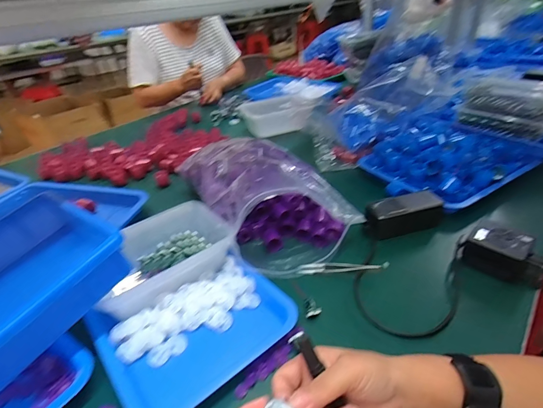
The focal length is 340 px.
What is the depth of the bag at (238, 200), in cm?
62.8
